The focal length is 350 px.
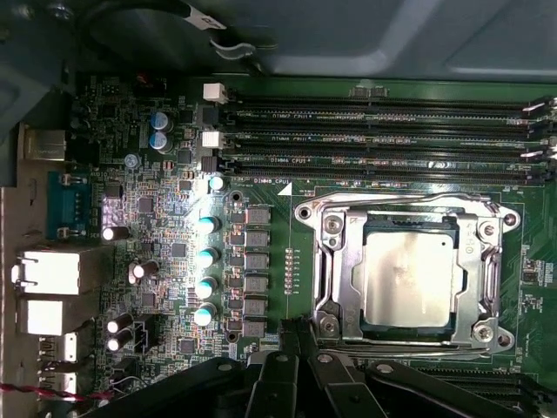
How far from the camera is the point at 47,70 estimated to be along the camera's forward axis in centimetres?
11.3

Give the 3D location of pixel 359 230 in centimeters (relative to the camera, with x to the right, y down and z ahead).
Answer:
(3.6, 0.7, 15.3)

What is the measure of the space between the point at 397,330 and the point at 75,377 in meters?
0.15

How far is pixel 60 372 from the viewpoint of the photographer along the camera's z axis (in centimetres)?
15.1

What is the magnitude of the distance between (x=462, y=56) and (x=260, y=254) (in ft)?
0.38

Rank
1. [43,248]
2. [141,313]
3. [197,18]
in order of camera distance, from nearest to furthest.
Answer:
[197,18], [43,248], [141,313]

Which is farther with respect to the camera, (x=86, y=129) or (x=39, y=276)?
(x=86, y=129)

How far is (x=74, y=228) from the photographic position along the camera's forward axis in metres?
0.16

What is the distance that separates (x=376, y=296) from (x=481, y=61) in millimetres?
108

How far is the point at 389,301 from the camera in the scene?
0.15m

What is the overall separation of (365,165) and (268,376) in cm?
10.2

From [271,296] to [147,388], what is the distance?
80 mm

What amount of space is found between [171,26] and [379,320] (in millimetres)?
145

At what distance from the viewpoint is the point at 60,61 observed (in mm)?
118

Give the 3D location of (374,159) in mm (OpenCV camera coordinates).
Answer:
(45, -26, 158)

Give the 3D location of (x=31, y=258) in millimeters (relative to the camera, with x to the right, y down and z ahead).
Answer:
(-97, 17, 135)

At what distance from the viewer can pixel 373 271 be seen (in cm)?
15.3

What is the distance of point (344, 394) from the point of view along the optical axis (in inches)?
3.33

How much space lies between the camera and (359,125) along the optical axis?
0.16m

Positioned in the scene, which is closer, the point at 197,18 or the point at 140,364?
the point at 197,18

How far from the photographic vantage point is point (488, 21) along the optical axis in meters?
0.11

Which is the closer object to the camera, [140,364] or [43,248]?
[43,248]

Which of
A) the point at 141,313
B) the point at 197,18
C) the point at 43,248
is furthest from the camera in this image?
the point at 141,313
